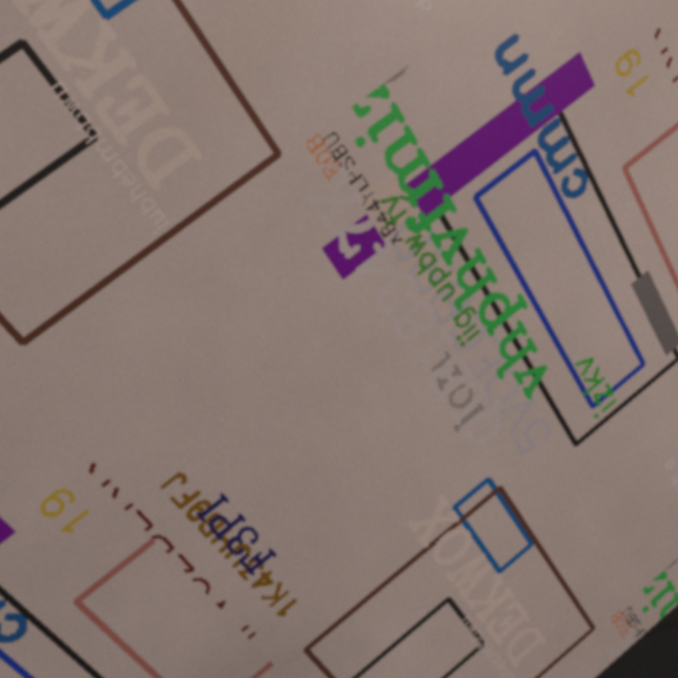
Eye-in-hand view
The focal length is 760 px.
Q1. Not the pixel distance, the real one: how far is the point at [292, 520] from the point at [355, 433]?
A1. 2.1 cm

Q2. I need to know if the point at [355, 433] is closer than 10 cm to the camera. True or false?
A2. false

Q3. In terms of depth, which comes first from the camera: the point at [559, 276] or the point at [210, 114]?
A3. the point at [210, 114]

Q4. closer to camera: the point at [631, 296] or the point at [431, 60]?
A4. the point at [431, 60]

Q5. For this image, determine the depth of the point at [263, 460].
A5. 14.0 cm

Q6. Along the viewing direction, how far away is the point at [292, 520]?
A6. 14.5 cm

